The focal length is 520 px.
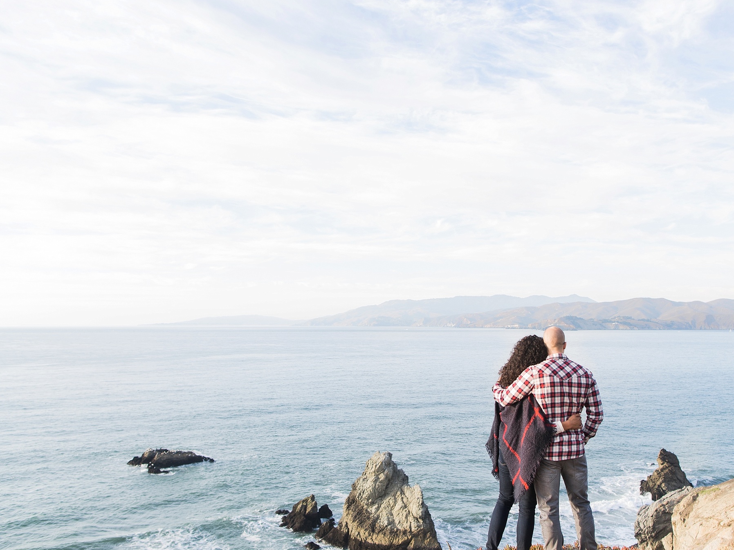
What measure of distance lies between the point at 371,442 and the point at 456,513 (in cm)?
1440

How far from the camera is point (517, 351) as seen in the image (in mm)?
6609

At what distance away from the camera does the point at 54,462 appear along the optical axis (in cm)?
3732

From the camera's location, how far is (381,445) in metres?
38.3

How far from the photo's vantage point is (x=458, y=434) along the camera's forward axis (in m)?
41.3

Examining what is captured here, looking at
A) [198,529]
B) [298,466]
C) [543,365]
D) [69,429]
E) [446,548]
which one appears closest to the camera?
[543,365]

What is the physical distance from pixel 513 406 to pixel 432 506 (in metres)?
22.6

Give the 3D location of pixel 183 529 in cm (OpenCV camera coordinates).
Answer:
(-844, 1208, 2550)

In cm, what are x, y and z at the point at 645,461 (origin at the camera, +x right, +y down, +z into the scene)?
(1884, 1277, 3323)

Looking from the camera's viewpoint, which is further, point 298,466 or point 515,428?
point 298,466

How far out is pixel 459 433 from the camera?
41.7m

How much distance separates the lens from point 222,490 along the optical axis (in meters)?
30.6

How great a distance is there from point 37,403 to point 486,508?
54.8m

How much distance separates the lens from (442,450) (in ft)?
120

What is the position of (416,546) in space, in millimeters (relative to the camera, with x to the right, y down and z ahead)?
(2206, 11581, 21871)

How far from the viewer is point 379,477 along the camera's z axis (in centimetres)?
2359

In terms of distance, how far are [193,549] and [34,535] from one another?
806cm

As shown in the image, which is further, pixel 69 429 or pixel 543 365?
pixel 69 429

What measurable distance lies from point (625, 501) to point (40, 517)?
2996 centimetres

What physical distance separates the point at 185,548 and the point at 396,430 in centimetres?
2244

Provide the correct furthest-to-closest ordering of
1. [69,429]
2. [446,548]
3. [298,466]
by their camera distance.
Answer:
[69,429], [298,466], [446,548]

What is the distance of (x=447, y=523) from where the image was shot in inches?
957

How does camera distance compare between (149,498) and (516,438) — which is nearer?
(516,438)
